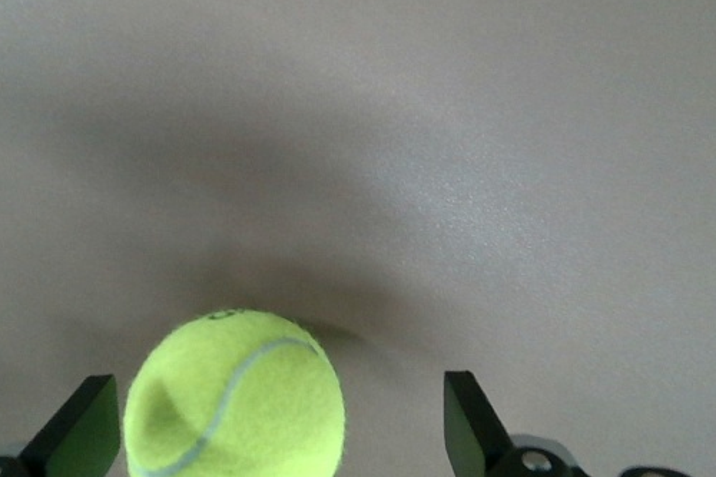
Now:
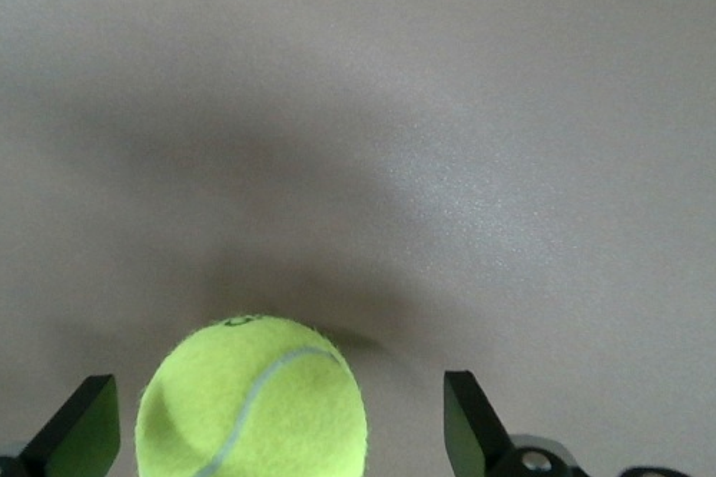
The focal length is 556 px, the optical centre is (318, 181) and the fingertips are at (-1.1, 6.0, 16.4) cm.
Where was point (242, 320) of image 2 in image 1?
[225, 314]
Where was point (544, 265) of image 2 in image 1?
[514, 258]
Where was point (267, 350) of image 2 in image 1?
[247, 341]
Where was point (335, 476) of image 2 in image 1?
[313, 458]
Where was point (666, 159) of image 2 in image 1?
[630, 155]
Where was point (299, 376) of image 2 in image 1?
[278, 365]
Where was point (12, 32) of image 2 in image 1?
[1, 42]
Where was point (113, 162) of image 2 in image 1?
[102, 165]
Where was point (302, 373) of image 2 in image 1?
[281, 362]
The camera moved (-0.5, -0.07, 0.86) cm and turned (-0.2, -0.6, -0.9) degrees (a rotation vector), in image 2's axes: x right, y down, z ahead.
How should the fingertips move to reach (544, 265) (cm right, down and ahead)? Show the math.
In image 1: (514, 258)
Lens distortion: small
With the camera's turn undone = (514, 258) rotated by (0.2, 0.6, 0.9) degrees = (519, 259)
Disparity in x = 519 - 544 = -25 px
Pixels from centre = 519 - 318 = 201 px
Depth = (focal length * move right - pixels from centre * move ahead) / disparity = (556 * (-0.5) - 201 * 0.86) / (-25) = (-278 - 172.86) / (-25) = -450.86 / (-25) = 18.0 cm
Right of the camera = (x - centre x) * depth / focal length = (544 - 318) * 18.0 / 556 = 7.3 cm
Down from the camera = (y - centre y) * depth / focal length = (265 - 181) * 18.0 / 556 = 2.7 cm
Offset = (right, down, depth) - fingertips = (7.3, 2.7, 18.0) - (-1.1, 6.0, 16.4) = (8.4, -3.3, 1.6) cm
Between the fingers? no
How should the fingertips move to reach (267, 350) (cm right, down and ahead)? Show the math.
In image 1: (247, 341)
Lens distortion: small, but the shift is too small to rely on once the turn is undone
Depth ≈ 15.1 cm
Right of the camera = (x - centre x) * depth / focal length = (267 - 318) * 15.1 / 556 = -1.4 cm
Down from the camera = (y - centre y) * depth / focal length = (350 - 181) * 15.1 / 556 = 4.6 cm
Offset = (right, down, depth) - fingertips = (-1.4, 4.6, 15.1) - (-1.1, 6.0, 16.4) = (-0.3, -1.4, -1.3) cm
Between the fingers? maybe
